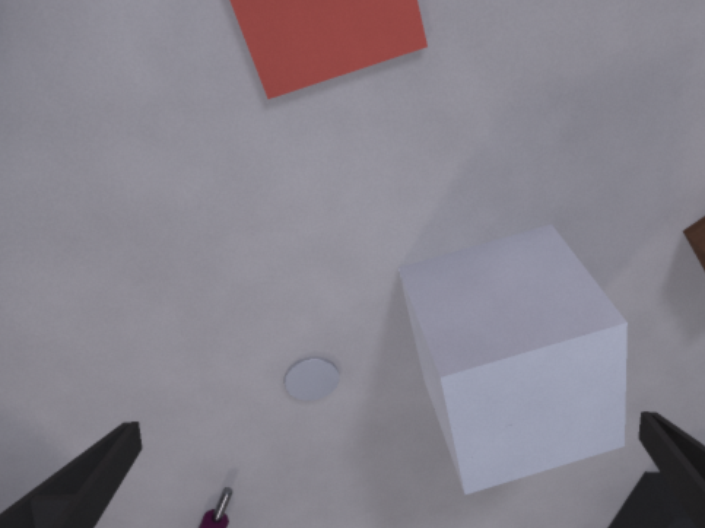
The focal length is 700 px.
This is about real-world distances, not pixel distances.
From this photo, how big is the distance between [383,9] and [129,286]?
112 millimetres

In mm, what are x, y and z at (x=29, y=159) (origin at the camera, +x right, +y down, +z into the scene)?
(-85, -28, 192)

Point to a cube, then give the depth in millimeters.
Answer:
(518, 356), 187 millimeters

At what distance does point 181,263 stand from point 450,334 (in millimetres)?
85

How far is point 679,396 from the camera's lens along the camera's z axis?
29.3cm

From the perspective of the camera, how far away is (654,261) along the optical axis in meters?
0.248

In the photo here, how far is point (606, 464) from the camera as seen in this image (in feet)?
1.021

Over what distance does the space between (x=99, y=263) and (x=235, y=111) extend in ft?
0.206

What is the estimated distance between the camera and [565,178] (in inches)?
8.74

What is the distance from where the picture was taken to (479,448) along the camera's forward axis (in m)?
0.206

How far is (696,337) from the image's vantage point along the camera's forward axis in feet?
0.899

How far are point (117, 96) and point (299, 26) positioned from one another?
5.1 centimetres

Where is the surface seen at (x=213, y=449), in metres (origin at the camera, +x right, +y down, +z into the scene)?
(-0.052, 0.070, 0.264)

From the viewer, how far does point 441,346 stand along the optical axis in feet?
0.643

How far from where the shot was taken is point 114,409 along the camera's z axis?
0.245 m

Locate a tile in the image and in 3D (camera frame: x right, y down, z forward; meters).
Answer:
(318, 0), at (-0.008, -0.066, 0.177)
